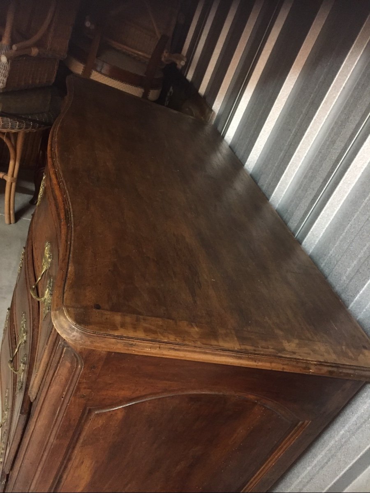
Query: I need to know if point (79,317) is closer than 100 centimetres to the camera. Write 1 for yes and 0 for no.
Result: 1
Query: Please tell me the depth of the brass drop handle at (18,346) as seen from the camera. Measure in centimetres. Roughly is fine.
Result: 106
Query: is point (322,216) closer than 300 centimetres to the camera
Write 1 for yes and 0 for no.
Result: 1
